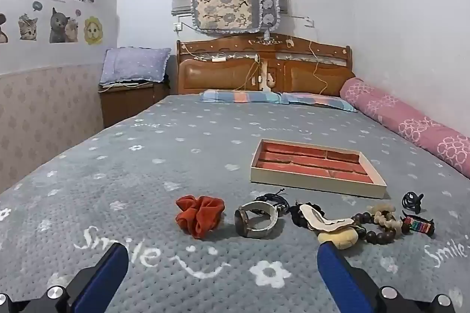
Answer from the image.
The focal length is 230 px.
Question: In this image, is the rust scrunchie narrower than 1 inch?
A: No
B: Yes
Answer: A

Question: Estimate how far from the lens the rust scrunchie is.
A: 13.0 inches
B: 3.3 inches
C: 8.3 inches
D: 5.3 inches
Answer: A

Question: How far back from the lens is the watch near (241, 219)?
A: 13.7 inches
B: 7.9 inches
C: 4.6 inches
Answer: A

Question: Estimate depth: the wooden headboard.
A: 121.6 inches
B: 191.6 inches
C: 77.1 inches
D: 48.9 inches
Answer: C

